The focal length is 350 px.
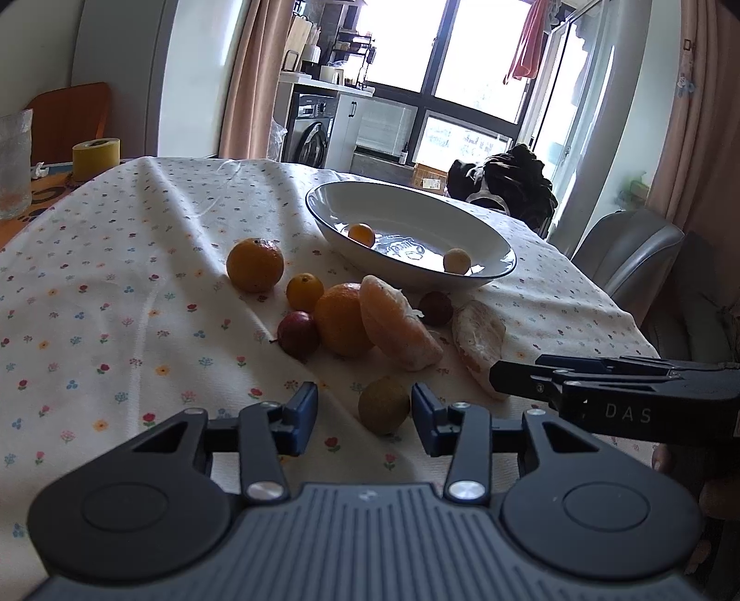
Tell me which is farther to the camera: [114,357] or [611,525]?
[114,357]

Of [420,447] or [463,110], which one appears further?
[463,110]

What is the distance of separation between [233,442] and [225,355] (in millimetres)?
99

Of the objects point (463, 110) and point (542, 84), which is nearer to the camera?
point (542, 84)

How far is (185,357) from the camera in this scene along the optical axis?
0.17 m

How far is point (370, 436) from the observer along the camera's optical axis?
6.15 inches

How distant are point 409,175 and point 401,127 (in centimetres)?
45.2

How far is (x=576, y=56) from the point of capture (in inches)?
55.84

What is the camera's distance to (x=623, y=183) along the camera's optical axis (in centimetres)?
103.9

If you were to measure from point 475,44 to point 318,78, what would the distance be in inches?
55.71

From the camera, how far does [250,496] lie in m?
0.06

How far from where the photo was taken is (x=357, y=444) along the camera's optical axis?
0.15 m

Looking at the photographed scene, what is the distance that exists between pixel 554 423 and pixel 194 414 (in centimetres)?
10.2

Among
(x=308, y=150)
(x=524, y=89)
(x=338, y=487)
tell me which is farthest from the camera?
(x=524, y=89)

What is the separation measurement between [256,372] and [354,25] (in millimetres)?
3144

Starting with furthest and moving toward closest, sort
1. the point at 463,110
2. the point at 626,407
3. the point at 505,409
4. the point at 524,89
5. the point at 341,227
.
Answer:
the point at 463,110 → the point at 524,89 → the point at 341,227 → the point at 505,409 → the point at 626,407

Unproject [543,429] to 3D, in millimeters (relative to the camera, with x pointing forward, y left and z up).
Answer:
(79, -47, -32)

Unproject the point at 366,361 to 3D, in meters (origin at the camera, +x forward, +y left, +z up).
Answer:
(0.200, 0.000, -0.031)

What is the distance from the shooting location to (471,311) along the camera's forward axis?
238mm

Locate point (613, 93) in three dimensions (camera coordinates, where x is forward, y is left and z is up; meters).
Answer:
(0.865, -0.959, 0.830)

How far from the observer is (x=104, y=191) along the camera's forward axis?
0.30m

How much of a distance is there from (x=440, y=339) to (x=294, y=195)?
0.24 meters

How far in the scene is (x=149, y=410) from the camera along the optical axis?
0.14 metres
